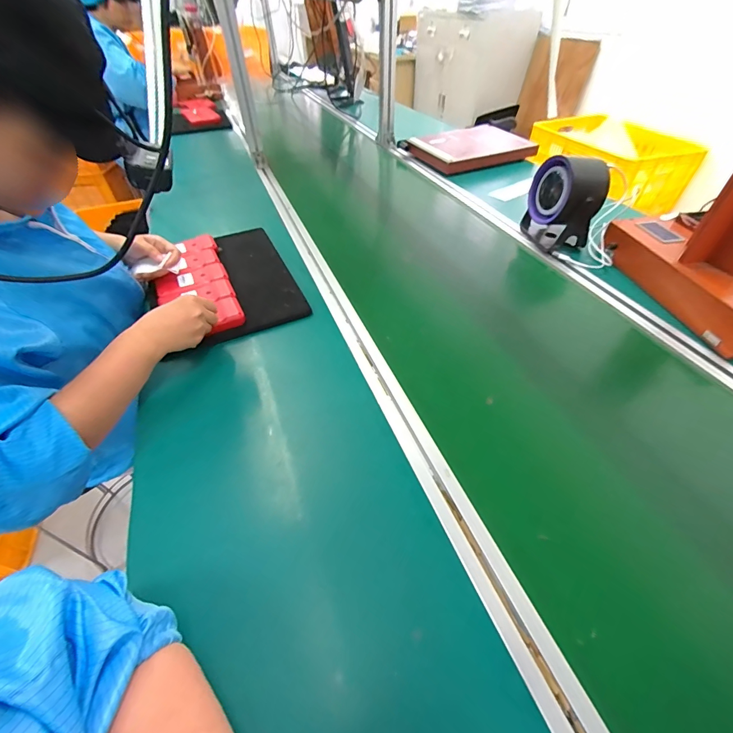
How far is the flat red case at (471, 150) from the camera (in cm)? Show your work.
Edge pixels: (418, 159), (527, 139)
Real size: about 35.4 cm
Size in pixels = sqrt((527 - 418)^2 + (159 - 139)^2) = 111 px
Focal length: about 360 px
Distance from the camera = focal length * real size / size in pixels = 360 * 35.4 / 111 = 114.8 cm
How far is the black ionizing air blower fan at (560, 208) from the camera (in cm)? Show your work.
Edge pixels: (551, 156), (551, 253)
Real size: about 19.5 cm
Size in pixels = 253 - 156 = 97 px
Distance from the camera = focal length * real size / size in pixels = 360 * 19.5 / 97 = 72.4 cm
